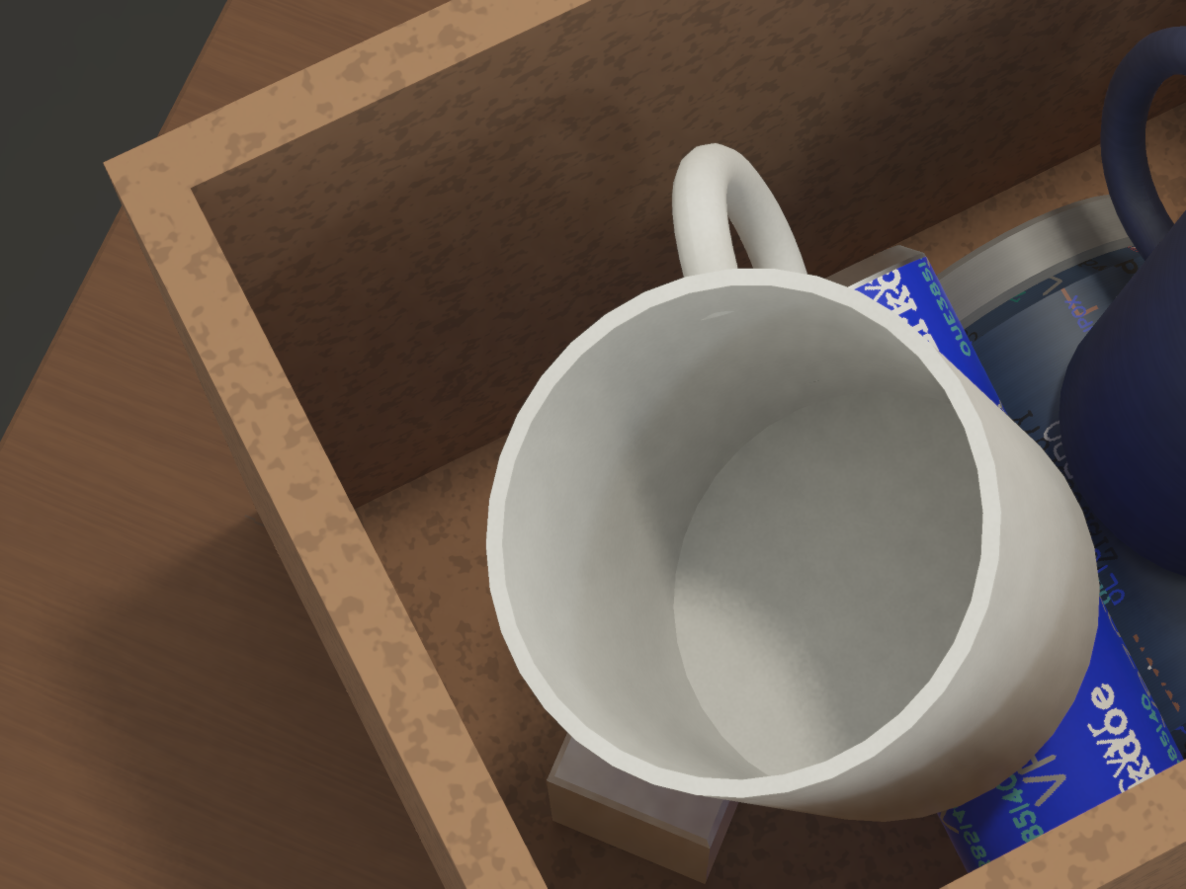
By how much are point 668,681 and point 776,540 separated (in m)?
0.039

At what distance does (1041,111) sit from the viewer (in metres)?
0.704

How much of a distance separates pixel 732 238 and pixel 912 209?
0.068 meters

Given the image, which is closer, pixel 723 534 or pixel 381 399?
pixel 723 534

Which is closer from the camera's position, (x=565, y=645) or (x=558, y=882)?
(x=565, y=645)

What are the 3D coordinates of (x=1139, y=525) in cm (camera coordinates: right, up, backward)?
(11.9, -1.8, -60.8)

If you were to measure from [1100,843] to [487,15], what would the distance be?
0.189 meters

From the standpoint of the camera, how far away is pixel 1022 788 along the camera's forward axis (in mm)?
587

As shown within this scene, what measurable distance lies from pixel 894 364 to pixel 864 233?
7.23 inches

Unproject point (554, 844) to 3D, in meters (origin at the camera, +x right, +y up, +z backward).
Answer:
(-0.009, -0.099, -0.693)

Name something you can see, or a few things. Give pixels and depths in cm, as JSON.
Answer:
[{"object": "mug", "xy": [785, 539], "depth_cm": 58.2}]

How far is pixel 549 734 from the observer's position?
70.2 cm

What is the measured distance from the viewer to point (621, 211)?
0.627 m

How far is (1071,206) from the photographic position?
0.656m

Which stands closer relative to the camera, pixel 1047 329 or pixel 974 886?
pixel 974 886

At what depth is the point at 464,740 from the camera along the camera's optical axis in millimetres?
481

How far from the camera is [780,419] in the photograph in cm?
58.7

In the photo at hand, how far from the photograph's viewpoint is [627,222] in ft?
2.083
